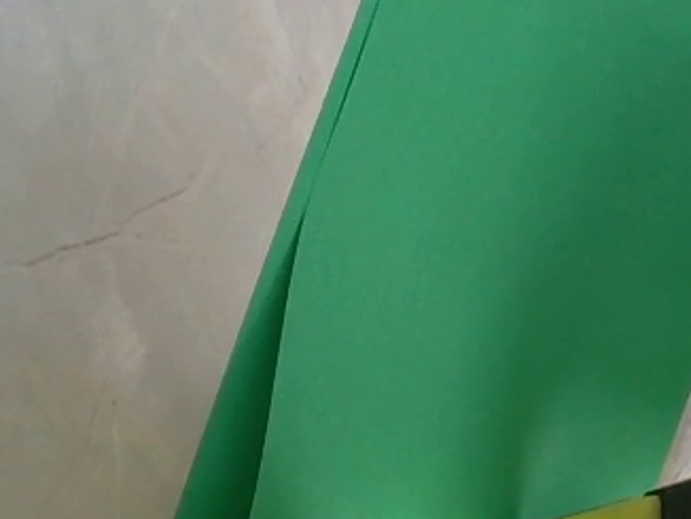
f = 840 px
What distance separates pixel 452,246 from the camera? (Unit: inches) Answer: roughly 4.4 inches
Which has the lower depth value, pixel 355,399 or pixel 170,193? Answer: pixel 170,193
Which one is more distant from the lens: pixel 484,361 or pixel 176,386? Answer: pixel 484,361
